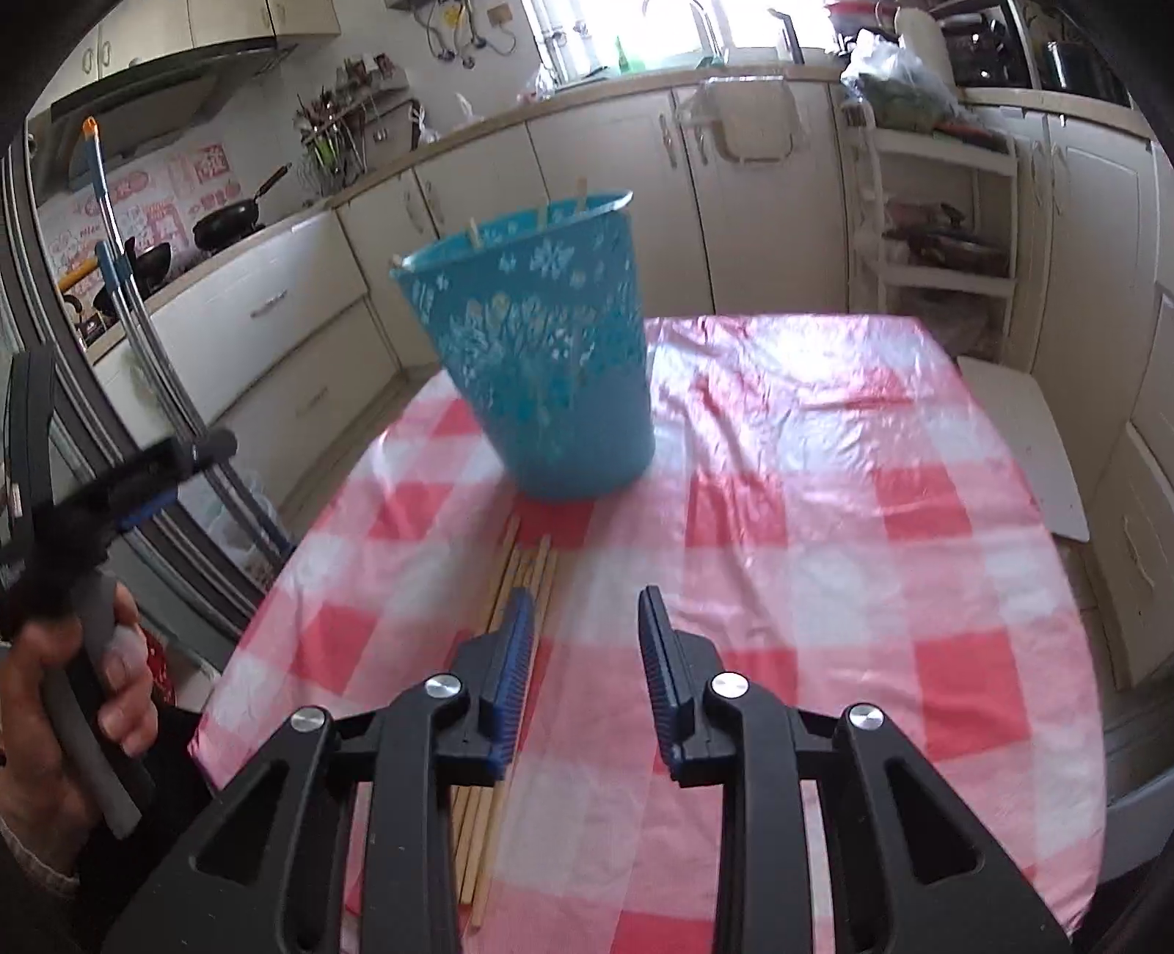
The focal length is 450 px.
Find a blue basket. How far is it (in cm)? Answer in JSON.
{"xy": [532, 319], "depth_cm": 18.5}
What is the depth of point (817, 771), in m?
0.063
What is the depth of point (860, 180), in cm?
69.1
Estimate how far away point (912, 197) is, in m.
0.658
